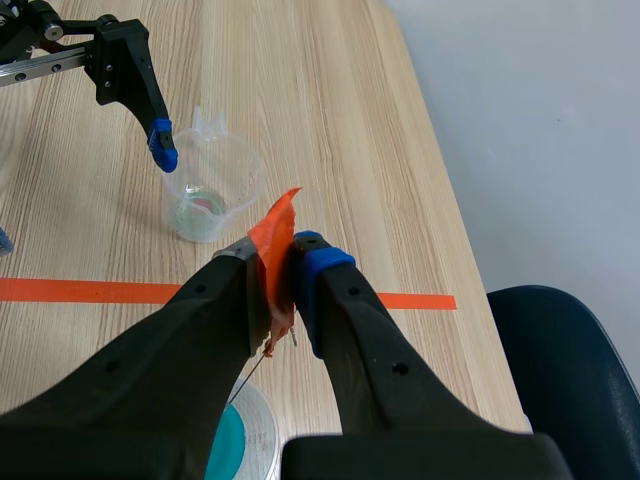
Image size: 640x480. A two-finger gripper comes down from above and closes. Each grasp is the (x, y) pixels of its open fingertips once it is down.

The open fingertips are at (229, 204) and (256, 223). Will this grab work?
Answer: Yes

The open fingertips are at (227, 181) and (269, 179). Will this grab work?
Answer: Yes

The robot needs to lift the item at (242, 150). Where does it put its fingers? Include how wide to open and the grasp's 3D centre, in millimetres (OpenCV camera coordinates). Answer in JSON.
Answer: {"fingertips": [[225, 185], [270, 216]], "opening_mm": 53, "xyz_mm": [-78, -37, 394]}

